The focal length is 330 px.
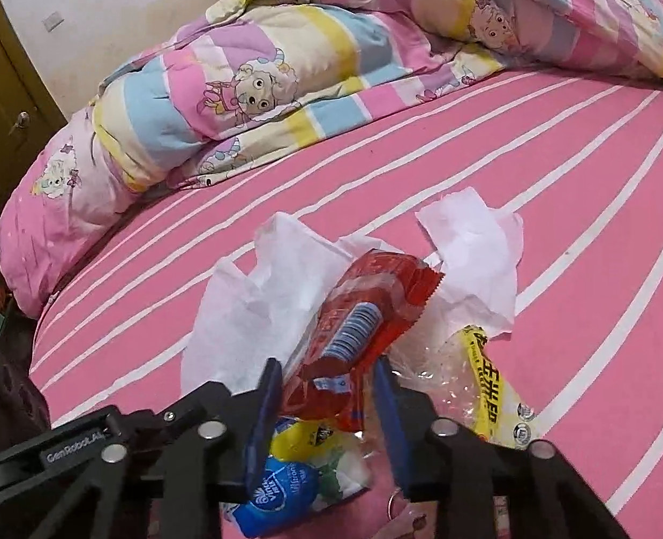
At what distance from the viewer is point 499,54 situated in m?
0.429

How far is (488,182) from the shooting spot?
0.872 feet

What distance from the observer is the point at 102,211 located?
414 mm

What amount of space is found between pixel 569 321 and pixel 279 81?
1.391ft

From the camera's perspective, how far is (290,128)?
1.338ft

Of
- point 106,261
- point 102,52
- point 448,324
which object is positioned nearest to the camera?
point 448,324

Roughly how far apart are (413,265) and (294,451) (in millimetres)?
100

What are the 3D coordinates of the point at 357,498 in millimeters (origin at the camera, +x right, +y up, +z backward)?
(13, -114, -136)

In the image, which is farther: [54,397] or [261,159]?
[261,159]

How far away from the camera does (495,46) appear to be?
41.3 centimetres

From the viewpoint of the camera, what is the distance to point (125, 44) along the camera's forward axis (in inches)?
38.56

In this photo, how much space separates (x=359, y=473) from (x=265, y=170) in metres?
0.361

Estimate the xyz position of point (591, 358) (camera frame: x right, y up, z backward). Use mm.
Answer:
(148, -48, -139)

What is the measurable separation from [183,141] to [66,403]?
0.364m

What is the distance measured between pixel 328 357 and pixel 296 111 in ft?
1.284

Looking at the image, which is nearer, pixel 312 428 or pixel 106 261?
pixel 312 428

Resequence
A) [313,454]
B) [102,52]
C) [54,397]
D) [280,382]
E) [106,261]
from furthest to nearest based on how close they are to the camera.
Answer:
[102,52]
[106,261]
[54,397]
[313,454]
[280,382]

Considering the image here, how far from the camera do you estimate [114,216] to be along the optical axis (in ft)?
1.437

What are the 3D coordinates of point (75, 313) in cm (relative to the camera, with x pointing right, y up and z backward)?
(-34.1, -5.4, -33.9)

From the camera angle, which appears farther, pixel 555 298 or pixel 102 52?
pixel 102 52

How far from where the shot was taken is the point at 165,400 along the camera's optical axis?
213mm

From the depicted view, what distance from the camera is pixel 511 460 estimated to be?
0.213 feet

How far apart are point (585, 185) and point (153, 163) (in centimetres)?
52.3
